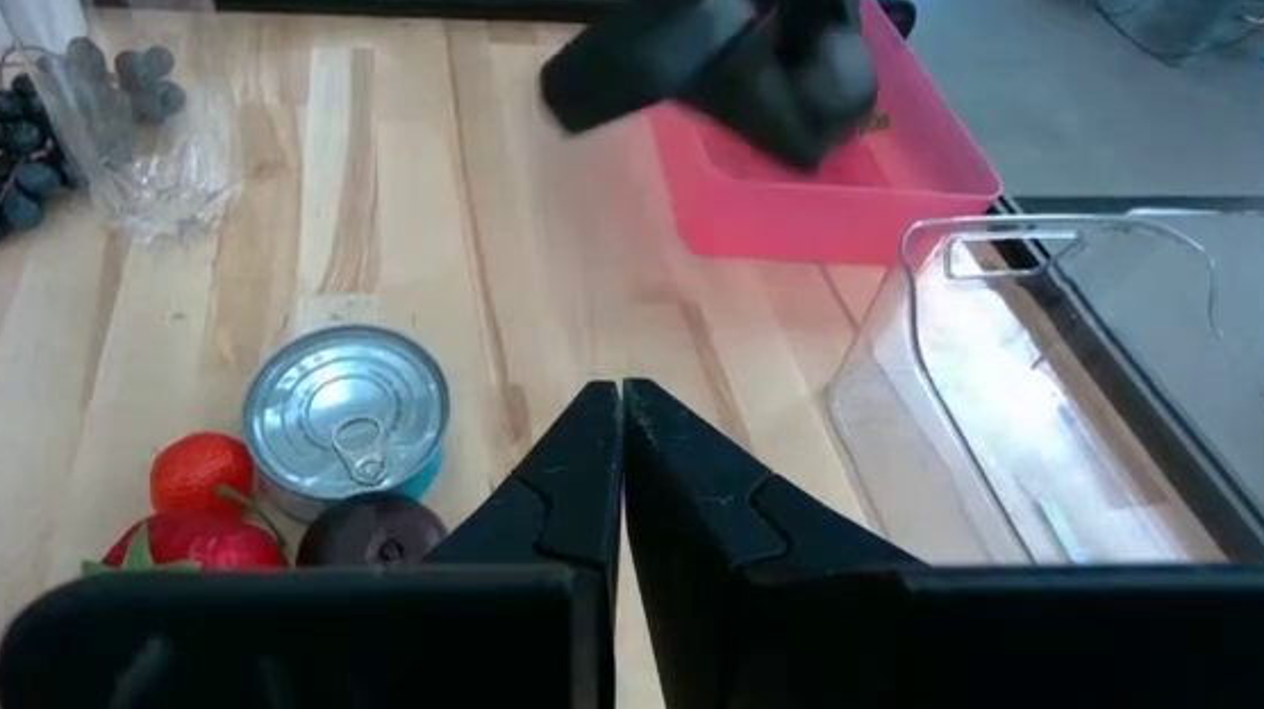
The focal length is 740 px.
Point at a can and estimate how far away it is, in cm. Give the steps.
Location: (348, 410)
Endpoints: (245, 439), (446, 397)
Size in pixels = sqrt((446 - 245)**2 + (439 - 397)**2) = 205 px
True size ~ 8.2 cm
Depth = focal length * true size / size in pixels = 740 * 8.2 / 205 = 29.6 cm
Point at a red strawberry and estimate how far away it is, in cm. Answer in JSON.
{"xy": [176, 539], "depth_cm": 24.0}
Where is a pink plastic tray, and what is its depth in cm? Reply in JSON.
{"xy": [762, 212], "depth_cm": 42.2}
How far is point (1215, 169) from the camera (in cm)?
225.5
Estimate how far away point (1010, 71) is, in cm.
248.0
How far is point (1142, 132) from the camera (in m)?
2.340
